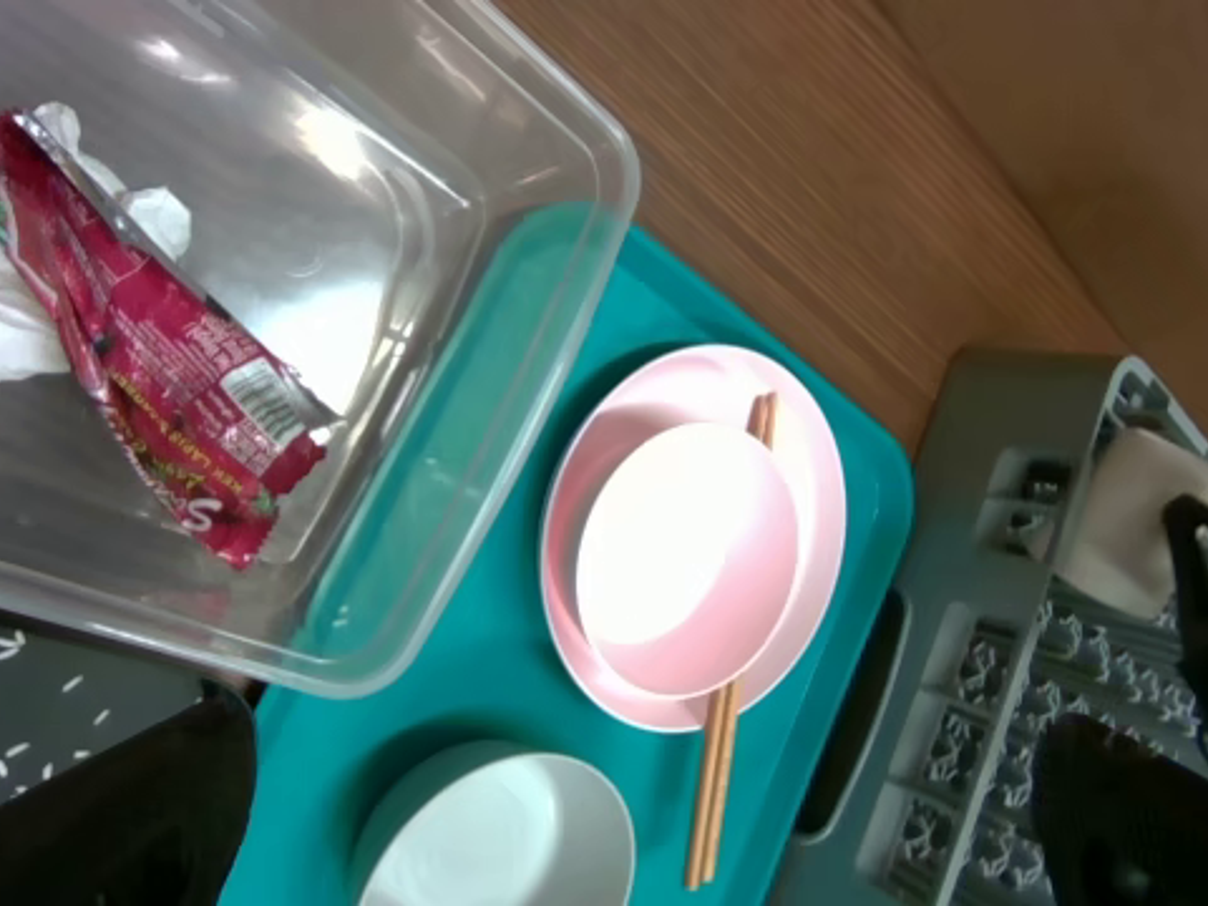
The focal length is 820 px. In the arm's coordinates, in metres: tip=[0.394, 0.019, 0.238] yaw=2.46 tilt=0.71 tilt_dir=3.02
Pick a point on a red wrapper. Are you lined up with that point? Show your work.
Red wrapper: pixel (205, 403)
Spot straight below the gripper: (260, 498)
Offset right in the image ≈ -0.014 m
Offset up in the image ≈ 0.032 m
Image right, in the arm's axes = (cos(yaw), sin(yaw)) = (cos(2.46), sin(2.46)) = (-0.777, 0.630)
Image up, in the arm's axes = (-sin(yaw), cos(yaw)) = (-0.630, -0.777)
Move = offset right × image right + offset up × image up = -0.014 × (-0.777, 0.630) + 0.032 × (-0.630, -0.777) = (-0.009, -0.034) m
Goal = tip + move = (0.394, 0.019) + (-0.009, -0.034) = (0.385, -0.015) m
Length of the move = √((-0.009)² + (-0.034)²) = 0.035 m
Lined up (within 0.02 m)? 0.035 ≥ 0.02, so no
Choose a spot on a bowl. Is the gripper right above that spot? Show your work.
Bowl: pixel (502, 826)
Spot straight below the gripper: (260, 498)
Offset right in the image ≈ 0.096 m
Offset up in the image ≈ -0.156 m
Image right, in the arm's axes = (cos(yaw), sin(yaw)) = (cos(2.46), sin(2.46)) = (-0.777, 0.630)
Image up, in the arm's axes = (-sin(yaw), cos(yaw)) = (-0.630, -0.777)
Move = offset right × image right + offset up × image up = 0.096 × (-0.777, 0.630) + (-0.156) × (-0.630, -0.777) = (0.024, 0.182) m
Goal = tip + move = (0.394, 0.019) + (0.024, 0.182) = (0.418, 0.201) m
Length of the move = √(0.024² + 0.182²) = 0.184 m
Lined up (within 0.02 m)? 0.184 ≥ 0.02, so no
